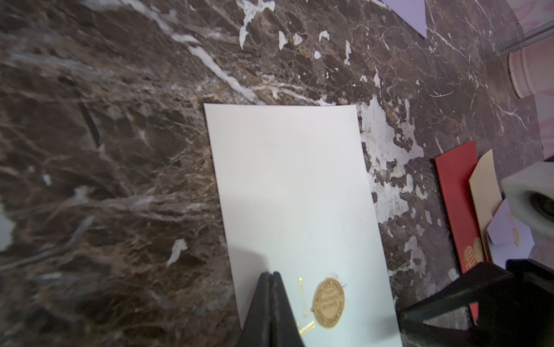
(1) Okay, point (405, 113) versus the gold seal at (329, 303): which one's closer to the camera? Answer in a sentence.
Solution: The gold seal at (329, 303) is in front.
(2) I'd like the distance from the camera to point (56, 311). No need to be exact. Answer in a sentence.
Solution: I'd estimate 65 millimeters.
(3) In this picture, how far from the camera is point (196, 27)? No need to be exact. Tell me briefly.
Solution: About 97 millimeters from the camera.
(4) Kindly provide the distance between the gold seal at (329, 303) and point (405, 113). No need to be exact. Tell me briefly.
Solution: Best guess: 169 millimeters.
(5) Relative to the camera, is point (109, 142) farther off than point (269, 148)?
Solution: No
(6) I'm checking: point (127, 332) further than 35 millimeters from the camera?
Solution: Yes
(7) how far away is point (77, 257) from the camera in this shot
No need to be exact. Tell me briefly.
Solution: About 68 millimeters from the camera.
